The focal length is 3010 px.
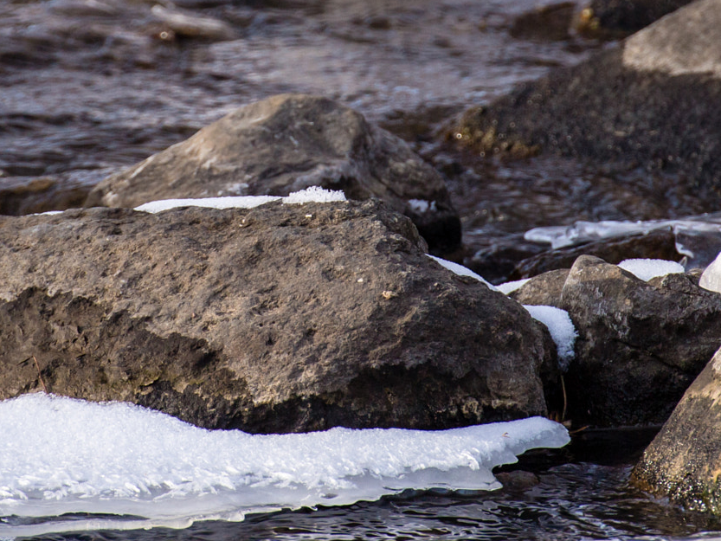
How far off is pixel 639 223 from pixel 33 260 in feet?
10.8

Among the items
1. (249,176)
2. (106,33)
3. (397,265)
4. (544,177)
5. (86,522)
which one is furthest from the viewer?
(106,33)

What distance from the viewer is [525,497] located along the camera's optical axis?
6055 millimetres

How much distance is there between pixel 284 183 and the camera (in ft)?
28.7

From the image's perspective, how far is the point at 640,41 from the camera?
1178 centimetres

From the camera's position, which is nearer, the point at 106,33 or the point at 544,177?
the point at 544,177

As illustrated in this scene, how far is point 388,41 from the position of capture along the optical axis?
15.3 m

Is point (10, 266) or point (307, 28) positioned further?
point (307, 28)

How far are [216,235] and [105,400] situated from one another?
0.70 metres

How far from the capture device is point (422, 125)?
40.5ft

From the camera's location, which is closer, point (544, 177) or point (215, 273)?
point (215, 273)

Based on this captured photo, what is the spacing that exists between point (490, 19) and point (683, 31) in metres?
4.44

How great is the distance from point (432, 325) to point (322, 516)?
2.95 feet

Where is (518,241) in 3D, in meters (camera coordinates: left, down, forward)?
(-0.52, -0.09, 9.87)

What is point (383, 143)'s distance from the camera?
31.2 feet

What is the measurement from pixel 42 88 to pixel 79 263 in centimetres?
658

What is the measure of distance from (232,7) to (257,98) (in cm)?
331

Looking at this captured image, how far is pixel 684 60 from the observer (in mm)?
11413

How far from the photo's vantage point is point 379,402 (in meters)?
6.52

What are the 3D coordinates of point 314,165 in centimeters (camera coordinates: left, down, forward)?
(14, -31, 891)

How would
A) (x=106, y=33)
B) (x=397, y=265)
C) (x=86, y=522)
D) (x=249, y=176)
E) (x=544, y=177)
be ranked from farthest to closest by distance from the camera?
(x=106, y=33) > (x=544, y=177) > (x=249, y=176) > (x=397, y=265) > (x=86, y=522)

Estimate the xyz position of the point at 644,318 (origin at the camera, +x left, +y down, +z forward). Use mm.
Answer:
(-676, 115, 7184)

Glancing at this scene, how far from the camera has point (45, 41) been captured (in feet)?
49.3
